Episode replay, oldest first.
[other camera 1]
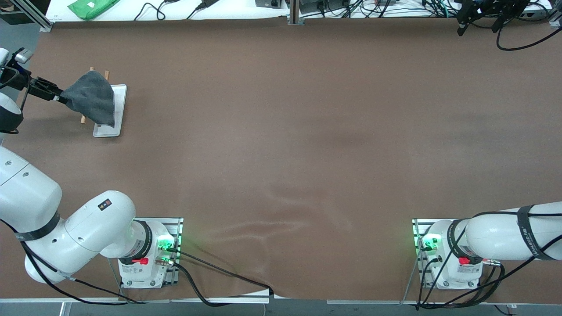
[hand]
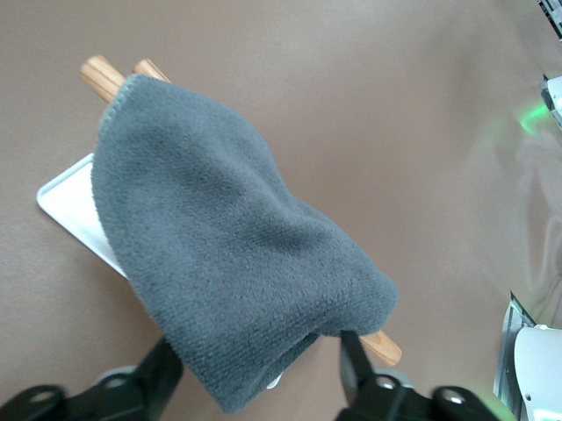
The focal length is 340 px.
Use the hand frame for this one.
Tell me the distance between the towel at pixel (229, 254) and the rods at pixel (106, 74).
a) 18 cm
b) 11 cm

b

